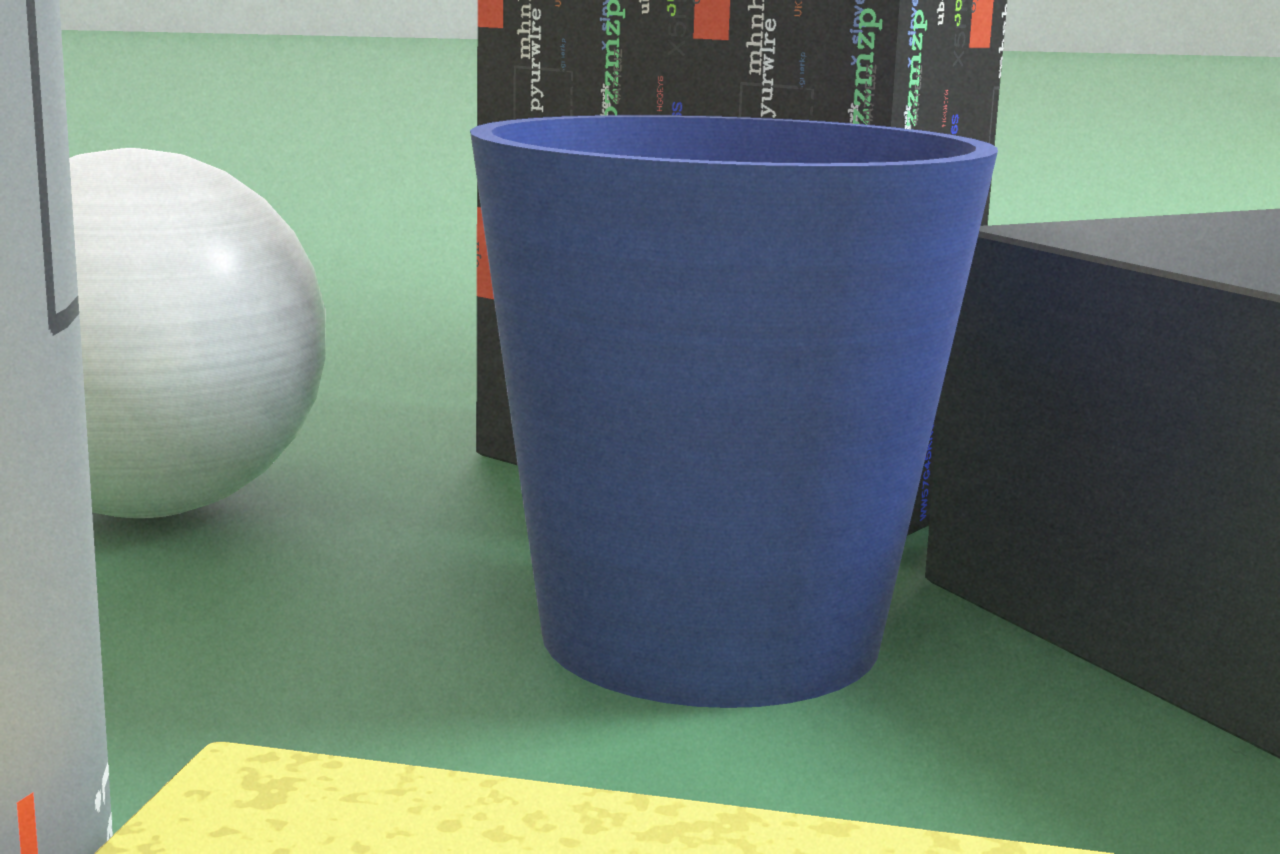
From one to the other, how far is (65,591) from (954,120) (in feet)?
0.62

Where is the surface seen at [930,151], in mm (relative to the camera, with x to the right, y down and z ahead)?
(44, -42, 244)

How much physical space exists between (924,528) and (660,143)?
0.09 m

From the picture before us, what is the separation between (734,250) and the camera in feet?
0.65

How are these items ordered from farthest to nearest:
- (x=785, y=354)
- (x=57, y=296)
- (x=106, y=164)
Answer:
1. (x=106, y=164)
2. (x=785, y=354)
3. (x=57, y=296)

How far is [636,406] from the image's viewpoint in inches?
8.24

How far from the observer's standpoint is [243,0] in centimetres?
273.6

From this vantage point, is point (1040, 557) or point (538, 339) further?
point (1040, 557)

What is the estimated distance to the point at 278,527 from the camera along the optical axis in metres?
0.29

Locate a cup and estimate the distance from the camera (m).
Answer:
(723, 384), 0.205 m

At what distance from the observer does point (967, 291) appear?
0.26 meters

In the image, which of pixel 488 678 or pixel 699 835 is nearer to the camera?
pixel 699 835

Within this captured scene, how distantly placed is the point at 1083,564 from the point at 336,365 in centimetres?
23.1

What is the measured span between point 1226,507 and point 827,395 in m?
0.06

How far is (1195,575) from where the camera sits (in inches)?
8.78

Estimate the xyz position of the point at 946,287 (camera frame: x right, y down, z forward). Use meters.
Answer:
(0.041, -0.019, 0.215)

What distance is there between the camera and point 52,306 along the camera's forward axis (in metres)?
0.13

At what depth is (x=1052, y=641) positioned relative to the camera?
0.25 metres
